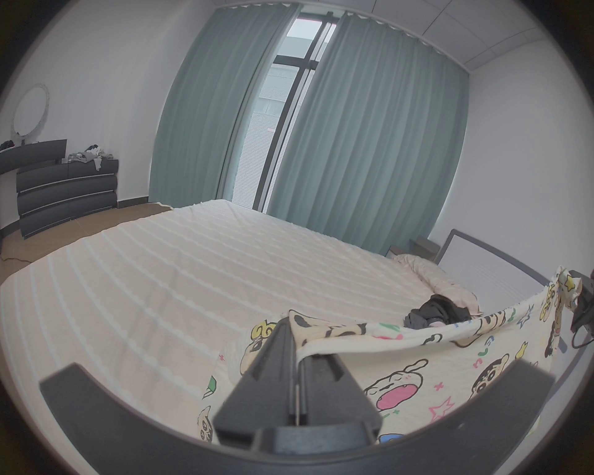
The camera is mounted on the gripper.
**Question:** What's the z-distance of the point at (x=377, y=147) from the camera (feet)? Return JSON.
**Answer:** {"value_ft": 4.0}

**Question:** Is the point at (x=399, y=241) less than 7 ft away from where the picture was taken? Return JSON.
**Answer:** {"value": true}

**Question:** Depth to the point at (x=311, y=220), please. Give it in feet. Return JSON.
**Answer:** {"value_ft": 4.9}

